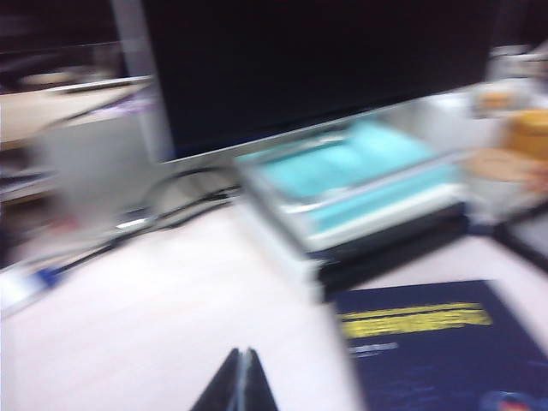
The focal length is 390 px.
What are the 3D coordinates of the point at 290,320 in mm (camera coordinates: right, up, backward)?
(11, -128, -435)

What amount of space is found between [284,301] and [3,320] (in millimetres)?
312

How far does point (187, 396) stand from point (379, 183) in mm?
321

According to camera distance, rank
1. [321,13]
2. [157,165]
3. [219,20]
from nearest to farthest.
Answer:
[219,20], [321,13], [157,165]

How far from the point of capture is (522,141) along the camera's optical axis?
61.4 centimetres

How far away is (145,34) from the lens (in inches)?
12.17

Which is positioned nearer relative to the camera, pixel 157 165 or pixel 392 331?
pixel 392 331

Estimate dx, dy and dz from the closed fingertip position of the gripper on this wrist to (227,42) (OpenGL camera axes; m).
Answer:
(-0.039, 0.184, -0.252)

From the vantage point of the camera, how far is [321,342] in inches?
16.20

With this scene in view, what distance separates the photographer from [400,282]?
0.486 meters

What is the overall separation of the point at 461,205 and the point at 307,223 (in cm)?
24.6

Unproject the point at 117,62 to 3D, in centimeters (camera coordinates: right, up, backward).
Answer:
(-28.7, 25.2, -68.6)

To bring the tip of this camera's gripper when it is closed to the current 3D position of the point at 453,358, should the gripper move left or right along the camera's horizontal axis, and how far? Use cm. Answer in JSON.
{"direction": "right", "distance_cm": 17.6}

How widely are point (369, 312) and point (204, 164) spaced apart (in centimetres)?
31.1

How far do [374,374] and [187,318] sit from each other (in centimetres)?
20.8

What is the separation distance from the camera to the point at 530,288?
481 mm

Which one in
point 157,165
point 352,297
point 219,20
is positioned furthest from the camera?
point 157,165

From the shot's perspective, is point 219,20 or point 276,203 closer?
point 219,20

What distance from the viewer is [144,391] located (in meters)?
0.366

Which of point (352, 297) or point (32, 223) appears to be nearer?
point (352, 297)

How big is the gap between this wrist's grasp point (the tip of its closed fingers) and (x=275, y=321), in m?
0.352

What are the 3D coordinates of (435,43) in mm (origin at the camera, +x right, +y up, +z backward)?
(194, 206, -493)

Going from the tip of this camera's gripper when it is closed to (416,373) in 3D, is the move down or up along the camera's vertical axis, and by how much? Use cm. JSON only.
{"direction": "down", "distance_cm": 11.8}

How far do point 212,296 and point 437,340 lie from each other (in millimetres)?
250

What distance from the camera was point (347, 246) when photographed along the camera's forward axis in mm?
470

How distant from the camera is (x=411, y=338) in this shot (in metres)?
0.396

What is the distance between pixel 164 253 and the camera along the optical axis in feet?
1.719
